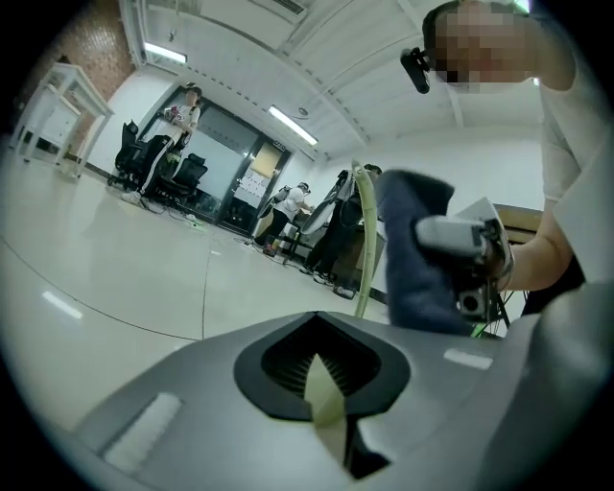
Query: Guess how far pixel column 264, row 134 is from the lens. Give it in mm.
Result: 3119 millimeters.
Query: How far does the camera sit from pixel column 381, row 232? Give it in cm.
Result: 183.5 centimeters.
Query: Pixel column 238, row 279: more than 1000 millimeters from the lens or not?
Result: Nope.
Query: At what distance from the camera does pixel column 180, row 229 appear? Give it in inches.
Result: 39.1 inches.
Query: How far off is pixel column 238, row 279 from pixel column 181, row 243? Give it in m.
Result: 0.468 meters.
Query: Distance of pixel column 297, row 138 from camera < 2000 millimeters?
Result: Nope.
